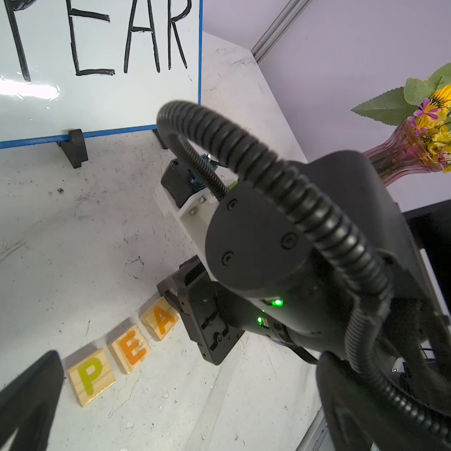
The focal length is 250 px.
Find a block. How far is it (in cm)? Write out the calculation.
Pixel: (92, 374)
Endpoints: (81, 361), (101, 392)
Apparent size = √((101 − 81)² + (392 − 361)²) = 37 px
Physical size ≈ 2.9 cm
Depth = focal length × physical size ÷ apparent size = 250 × 2.9 ÷ 37 = 19.6 cm
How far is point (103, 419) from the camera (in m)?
0.21
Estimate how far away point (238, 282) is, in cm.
9.8
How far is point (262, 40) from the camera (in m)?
0.72
